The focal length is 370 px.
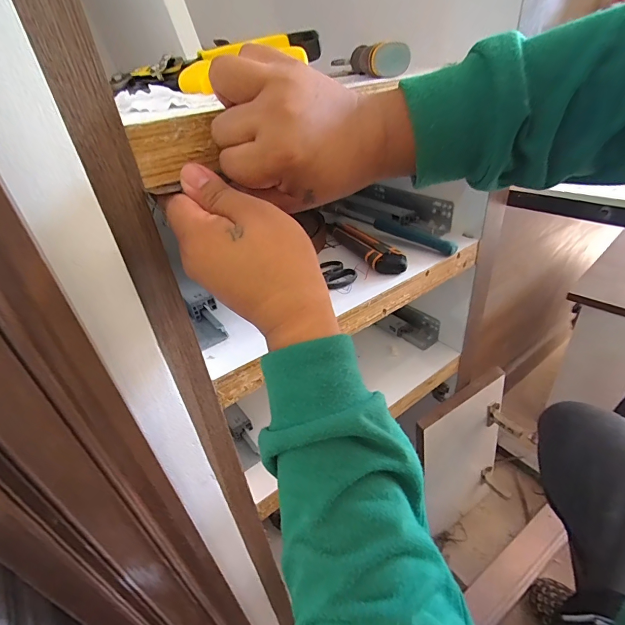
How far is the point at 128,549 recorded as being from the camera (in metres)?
0.307

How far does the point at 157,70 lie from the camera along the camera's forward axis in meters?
0.325

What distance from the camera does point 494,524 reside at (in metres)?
0.874

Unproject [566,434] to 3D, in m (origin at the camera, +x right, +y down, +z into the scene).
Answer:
(0.362, 0.173, 0.523)

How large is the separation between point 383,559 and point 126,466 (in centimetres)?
19.2

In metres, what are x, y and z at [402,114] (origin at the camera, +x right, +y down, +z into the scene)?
(0.059, -0.131, 0.243)

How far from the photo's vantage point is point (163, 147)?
241 millimetres

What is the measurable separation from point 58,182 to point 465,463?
3.230ft

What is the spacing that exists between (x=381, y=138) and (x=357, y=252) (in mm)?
290

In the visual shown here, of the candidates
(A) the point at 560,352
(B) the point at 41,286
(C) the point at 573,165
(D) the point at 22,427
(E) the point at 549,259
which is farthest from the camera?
(A) the point at 560,352

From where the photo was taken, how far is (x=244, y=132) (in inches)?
8.97

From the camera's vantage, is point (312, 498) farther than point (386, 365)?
No

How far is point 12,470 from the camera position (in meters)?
0.222

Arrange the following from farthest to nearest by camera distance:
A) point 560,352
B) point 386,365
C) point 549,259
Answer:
point 560,352 → point 549,259 → point 386,365

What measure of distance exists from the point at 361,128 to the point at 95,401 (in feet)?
0.816

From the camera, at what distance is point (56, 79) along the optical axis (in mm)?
195

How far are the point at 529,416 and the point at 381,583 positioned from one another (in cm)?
121.7

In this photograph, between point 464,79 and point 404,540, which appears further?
point 464,79

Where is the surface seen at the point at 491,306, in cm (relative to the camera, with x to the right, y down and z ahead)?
(44.9, -1.5, 92.0)

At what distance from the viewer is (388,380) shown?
62.0 cm

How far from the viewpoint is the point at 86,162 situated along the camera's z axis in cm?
21.8

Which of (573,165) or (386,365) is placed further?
(386,365)

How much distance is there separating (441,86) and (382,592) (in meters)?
0.298
